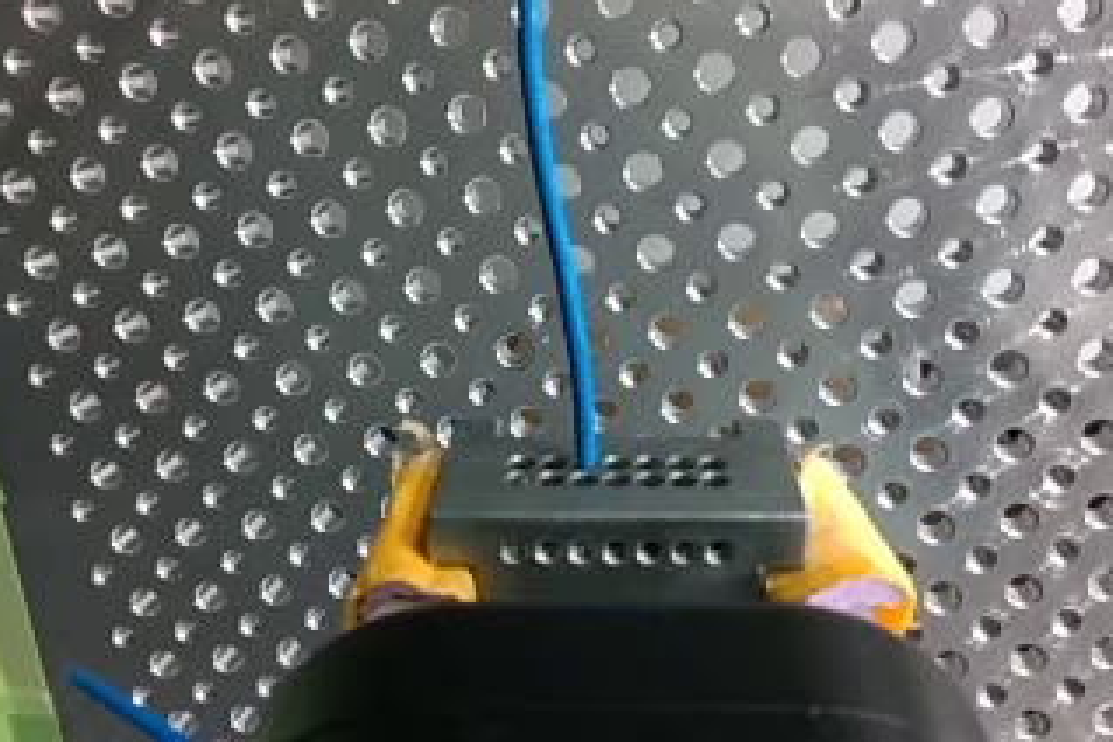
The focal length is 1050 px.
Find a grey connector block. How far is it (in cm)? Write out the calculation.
Pixel: (617, 488)
Edge pixels: (432, 512), (803, 512)
Apparent span = 803 - 432 = 371 px
True span ≈ 4.0 cm
Depth = focal length · true span / apparent span = 1050 · 4.0 / 371 = 11.3 cm
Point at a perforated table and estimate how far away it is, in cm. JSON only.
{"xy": [988, 253], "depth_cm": 25.0}
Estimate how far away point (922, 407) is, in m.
0.26
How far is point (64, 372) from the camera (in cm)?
28.6
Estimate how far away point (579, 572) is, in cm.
11.4
